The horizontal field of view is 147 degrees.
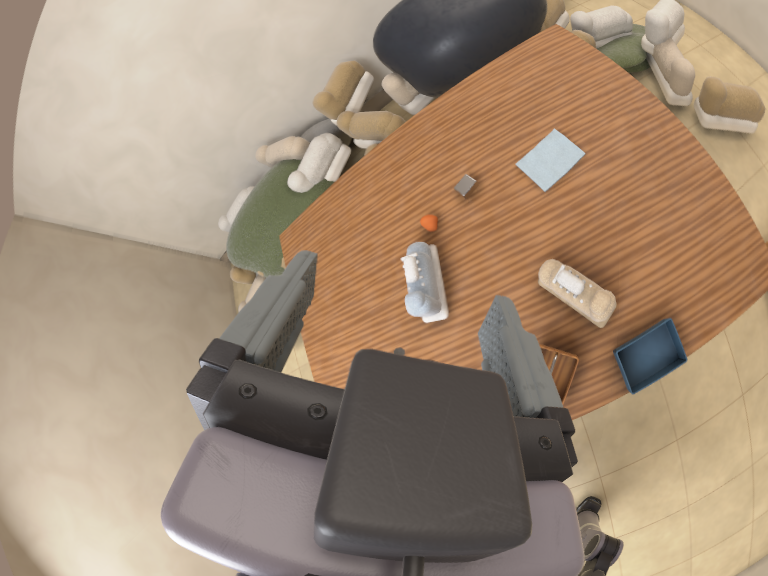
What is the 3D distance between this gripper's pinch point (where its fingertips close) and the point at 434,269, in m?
0.535

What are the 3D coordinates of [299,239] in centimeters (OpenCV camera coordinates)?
(-29.9, -17.2, 102.3)

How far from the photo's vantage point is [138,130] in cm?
124.0

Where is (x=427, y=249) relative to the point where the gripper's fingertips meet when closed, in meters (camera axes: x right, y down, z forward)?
(0.087, -0.090, 0.505)

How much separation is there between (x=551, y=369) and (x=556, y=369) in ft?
0.347

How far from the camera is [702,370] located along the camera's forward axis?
0.680 m

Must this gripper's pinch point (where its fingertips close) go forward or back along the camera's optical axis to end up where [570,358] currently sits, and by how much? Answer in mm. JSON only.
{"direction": "forward", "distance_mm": 339}

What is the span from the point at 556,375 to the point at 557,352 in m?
0.073

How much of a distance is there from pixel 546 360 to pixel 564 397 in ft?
0.303

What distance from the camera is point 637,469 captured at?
76.8 centimetres

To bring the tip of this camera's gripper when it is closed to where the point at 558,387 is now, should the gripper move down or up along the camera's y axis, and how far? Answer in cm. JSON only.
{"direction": "down", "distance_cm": 19.3}

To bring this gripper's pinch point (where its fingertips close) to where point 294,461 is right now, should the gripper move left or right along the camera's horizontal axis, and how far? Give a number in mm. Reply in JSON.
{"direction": "left", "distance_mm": 29}

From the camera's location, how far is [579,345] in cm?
49.3

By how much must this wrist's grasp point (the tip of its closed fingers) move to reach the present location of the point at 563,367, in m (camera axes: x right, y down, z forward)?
(0.343, 0.152, 0.345)

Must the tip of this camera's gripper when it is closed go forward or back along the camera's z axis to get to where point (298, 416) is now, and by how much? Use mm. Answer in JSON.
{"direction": "back", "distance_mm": 96}

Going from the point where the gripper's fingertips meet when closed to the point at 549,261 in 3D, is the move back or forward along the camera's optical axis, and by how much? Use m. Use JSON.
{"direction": "forward", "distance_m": 0.342}

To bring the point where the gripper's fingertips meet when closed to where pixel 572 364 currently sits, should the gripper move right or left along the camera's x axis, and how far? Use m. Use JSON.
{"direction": "right", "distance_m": 0.358}

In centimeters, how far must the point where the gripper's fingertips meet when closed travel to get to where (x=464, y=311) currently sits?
52.0

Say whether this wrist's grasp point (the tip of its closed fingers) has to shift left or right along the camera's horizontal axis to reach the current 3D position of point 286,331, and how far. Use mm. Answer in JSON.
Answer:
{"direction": "left", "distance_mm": 51}

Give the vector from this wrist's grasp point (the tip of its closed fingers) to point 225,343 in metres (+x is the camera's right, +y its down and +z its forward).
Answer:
(-0.060, 0.013, -0.073)
